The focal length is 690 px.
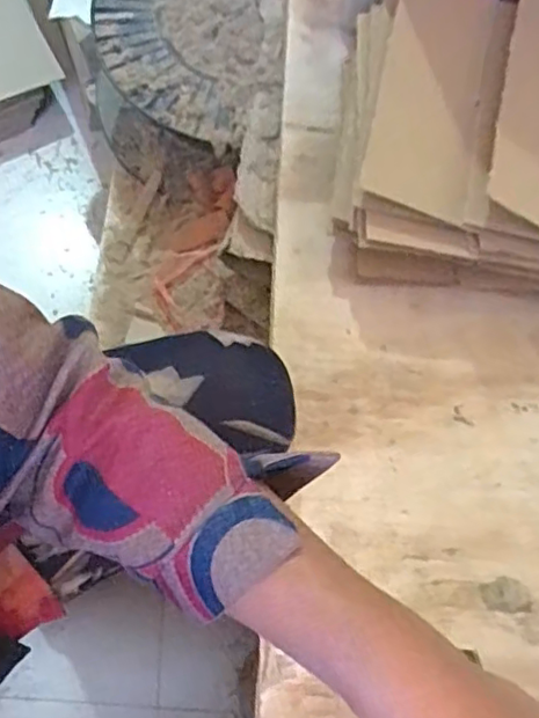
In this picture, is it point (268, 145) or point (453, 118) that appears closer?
point (453, 118)

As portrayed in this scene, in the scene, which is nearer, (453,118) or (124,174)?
(453,118)

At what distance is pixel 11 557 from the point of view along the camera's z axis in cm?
38.1

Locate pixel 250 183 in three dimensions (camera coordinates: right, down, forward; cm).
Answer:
(-2.0, -13.9, 59.1)

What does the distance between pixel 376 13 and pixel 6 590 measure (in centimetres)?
49.5

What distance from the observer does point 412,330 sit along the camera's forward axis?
569 mm

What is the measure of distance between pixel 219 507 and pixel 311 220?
14.00 inches

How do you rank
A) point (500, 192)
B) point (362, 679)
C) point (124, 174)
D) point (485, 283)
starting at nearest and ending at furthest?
1. point (362, 679)
2. point (500, 192)
3. point (485, 283)
4. point (124, 174)

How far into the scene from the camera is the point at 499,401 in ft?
1.84

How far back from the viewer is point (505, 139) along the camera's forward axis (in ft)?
1.71

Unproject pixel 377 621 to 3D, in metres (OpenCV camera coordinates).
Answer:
(0.039, 0.099, 0.253)

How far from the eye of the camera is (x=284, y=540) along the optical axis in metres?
0.26

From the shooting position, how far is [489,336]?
22.67 inches

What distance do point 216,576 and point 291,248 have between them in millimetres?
356

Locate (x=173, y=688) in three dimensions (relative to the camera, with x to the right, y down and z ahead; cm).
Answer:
(-10.9, 37.5, 72.9)

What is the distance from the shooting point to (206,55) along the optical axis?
63.3cm

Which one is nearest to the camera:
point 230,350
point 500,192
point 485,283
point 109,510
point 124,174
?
point 109,510

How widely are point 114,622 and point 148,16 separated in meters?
0.61

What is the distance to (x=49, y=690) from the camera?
2.309 feet

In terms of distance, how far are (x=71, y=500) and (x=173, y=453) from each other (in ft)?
0.16

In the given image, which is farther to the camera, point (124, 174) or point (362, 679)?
point (124, 174)

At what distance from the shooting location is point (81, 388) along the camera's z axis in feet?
0.91
